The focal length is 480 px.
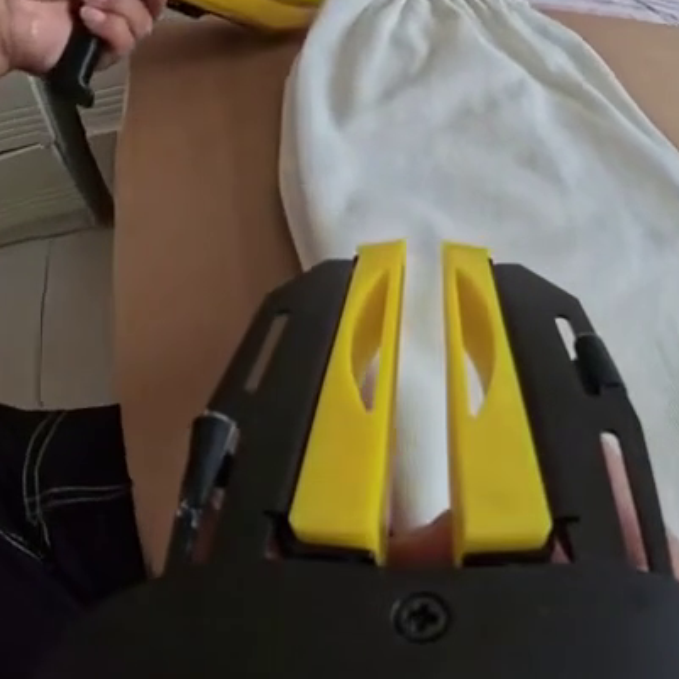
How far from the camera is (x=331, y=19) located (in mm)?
375

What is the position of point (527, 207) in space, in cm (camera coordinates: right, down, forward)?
(14.2, -9.9, 33.5)

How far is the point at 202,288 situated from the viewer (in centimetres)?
31.9

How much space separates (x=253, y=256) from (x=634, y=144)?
0.356m

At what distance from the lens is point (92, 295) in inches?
46.16

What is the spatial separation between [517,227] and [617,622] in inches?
12.51

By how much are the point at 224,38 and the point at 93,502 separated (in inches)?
17.36

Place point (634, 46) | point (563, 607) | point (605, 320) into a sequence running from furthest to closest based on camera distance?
1. point (634, 46)
2. point (605, 320)
3. point (563, 607)

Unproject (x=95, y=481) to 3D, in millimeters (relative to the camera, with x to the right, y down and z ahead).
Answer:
(-159, 95, 293)

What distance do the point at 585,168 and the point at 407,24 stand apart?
0.710 feet

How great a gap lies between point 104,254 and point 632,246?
1.253 metres

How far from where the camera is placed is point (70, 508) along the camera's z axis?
28.2cm

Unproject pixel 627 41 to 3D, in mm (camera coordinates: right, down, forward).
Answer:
(437, -452, 553)

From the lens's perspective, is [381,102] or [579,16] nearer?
[381,102]

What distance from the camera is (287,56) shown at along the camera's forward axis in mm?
425

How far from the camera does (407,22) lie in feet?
1.259

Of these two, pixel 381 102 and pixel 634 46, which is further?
pixel 634 46

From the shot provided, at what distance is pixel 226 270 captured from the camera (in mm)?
325

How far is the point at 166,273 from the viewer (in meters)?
0.323

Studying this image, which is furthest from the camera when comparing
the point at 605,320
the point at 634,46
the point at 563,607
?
the point at 634,46

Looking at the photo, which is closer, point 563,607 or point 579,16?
point 563,607

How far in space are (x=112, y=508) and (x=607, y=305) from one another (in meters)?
0.358

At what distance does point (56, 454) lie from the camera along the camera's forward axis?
30.7 centimetres
